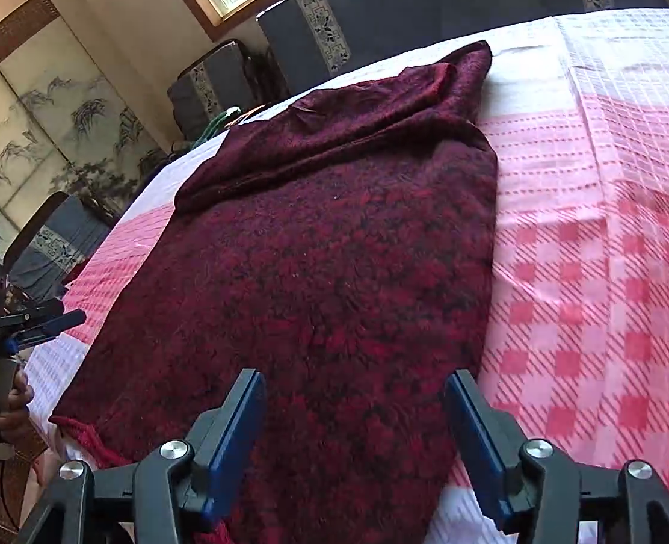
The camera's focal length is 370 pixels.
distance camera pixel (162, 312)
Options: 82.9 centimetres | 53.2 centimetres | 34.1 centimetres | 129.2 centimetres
34.1 centimetres
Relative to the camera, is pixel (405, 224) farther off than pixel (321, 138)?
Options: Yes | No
No
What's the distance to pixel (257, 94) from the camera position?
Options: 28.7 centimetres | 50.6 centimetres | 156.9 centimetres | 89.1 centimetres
156.9 centimetres
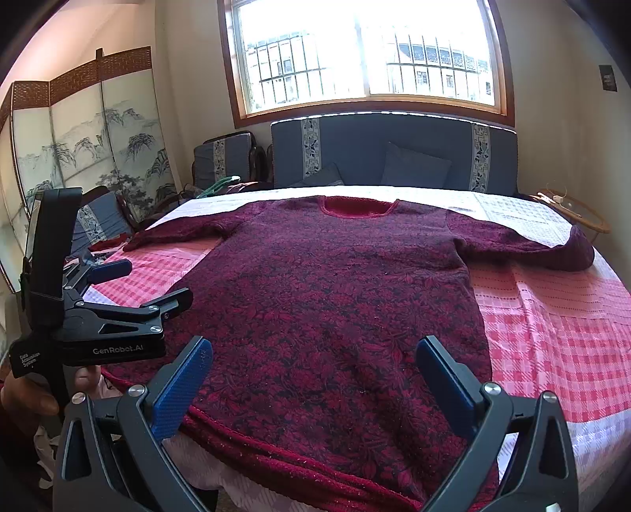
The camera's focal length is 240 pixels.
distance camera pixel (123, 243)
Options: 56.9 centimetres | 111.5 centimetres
111.5 centimetres
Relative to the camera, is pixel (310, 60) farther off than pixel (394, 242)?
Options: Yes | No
Yes
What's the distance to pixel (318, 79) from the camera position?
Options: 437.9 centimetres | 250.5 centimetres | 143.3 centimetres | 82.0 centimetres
143.3 centimetres
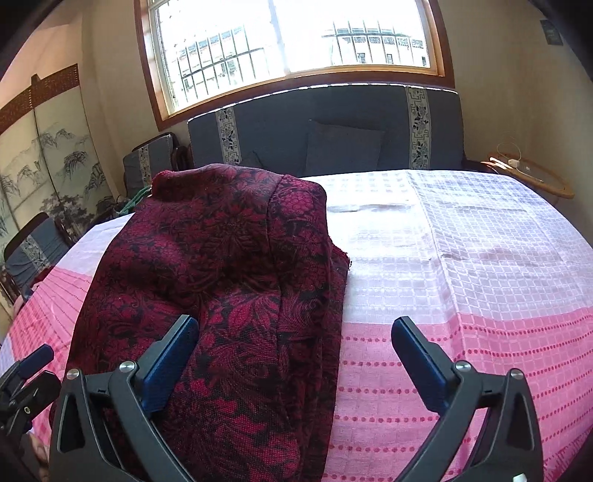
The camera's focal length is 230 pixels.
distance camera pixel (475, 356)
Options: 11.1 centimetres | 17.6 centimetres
11.1 centimetres
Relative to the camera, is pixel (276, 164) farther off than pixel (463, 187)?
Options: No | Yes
Yes
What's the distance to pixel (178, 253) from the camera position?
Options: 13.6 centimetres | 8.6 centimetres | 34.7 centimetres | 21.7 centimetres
13.6 centimetres
